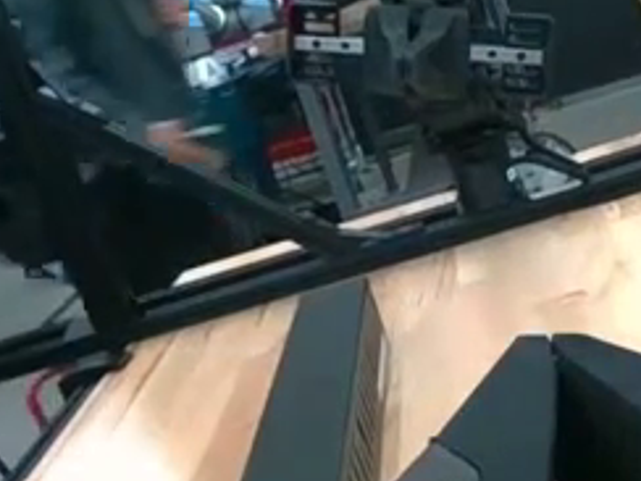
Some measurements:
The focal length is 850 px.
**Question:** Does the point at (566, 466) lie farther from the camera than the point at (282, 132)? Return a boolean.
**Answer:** False

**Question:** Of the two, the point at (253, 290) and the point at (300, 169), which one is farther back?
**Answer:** The point at (300, 169).

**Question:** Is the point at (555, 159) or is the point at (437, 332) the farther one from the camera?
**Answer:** The point at (555, 159).

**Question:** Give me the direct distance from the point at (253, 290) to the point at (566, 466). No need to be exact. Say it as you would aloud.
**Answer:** Twenty-eight inches.

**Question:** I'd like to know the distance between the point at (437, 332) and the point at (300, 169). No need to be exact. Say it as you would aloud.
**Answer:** One hundred ten inches.

